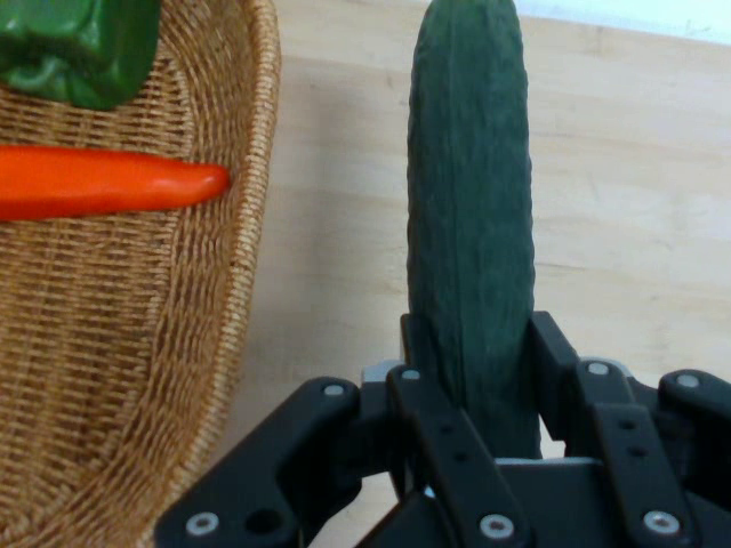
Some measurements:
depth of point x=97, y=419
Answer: 30 cm or so.
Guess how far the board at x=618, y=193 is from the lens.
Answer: 36 cm.
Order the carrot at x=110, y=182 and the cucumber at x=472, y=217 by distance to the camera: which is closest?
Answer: The cucumber, it seems.
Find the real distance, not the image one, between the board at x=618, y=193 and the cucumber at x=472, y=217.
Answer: 21 cm
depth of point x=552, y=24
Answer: It's 38 cm away.
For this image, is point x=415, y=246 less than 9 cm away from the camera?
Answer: No.
